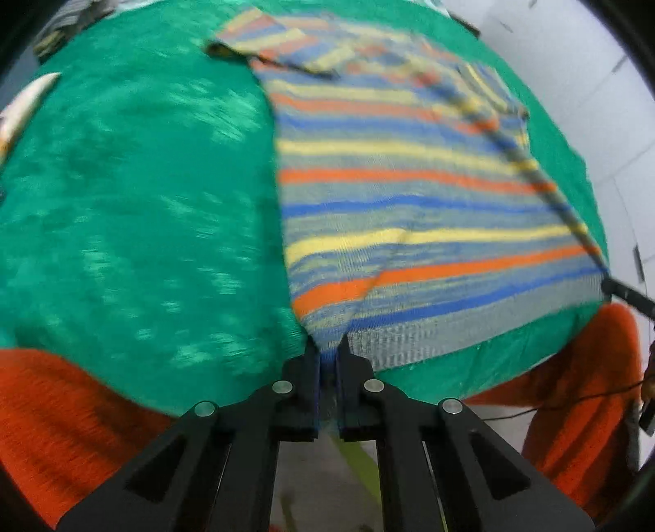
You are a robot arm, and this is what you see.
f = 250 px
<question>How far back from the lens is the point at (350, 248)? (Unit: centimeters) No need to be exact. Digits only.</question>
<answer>15</answer>
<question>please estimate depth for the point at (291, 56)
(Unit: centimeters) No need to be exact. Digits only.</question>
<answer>19</answer>
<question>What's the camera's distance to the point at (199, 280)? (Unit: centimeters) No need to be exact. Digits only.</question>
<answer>14</answer>
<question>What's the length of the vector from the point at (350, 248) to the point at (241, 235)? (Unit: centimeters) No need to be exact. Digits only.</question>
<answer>7</answer>
